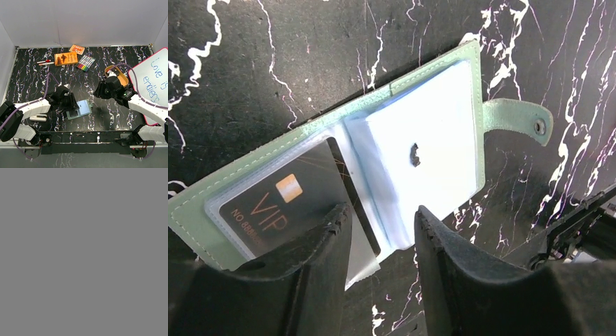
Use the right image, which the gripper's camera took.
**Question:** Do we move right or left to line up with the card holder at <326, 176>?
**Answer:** For the card holder at <326, 176>, it's left.

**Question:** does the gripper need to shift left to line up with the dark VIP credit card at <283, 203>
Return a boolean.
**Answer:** true

